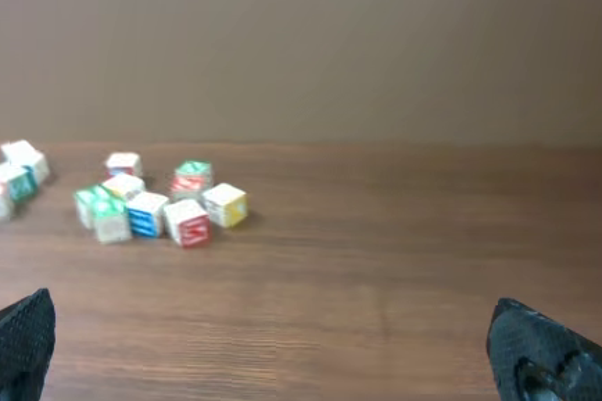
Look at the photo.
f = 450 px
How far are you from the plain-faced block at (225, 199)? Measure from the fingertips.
35.4 cm
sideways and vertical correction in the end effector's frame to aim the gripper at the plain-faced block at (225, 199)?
4.8 cm to the left, 15.4 cm down
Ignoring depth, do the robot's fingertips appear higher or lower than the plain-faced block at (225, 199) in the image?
lower
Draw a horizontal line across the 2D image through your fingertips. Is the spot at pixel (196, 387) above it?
no
